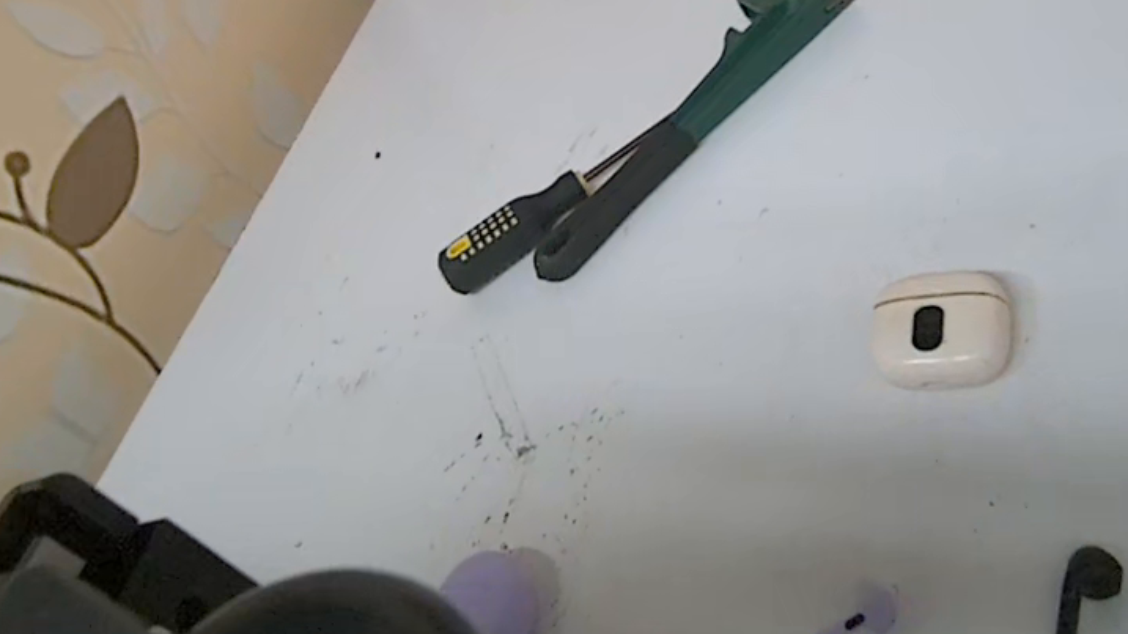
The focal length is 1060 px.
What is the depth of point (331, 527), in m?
0.546
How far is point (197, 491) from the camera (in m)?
0.622
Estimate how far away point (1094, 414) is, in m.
0.380
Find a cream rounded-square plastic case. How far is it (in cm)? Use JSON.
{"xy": [936, 318], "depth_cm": 40.9}
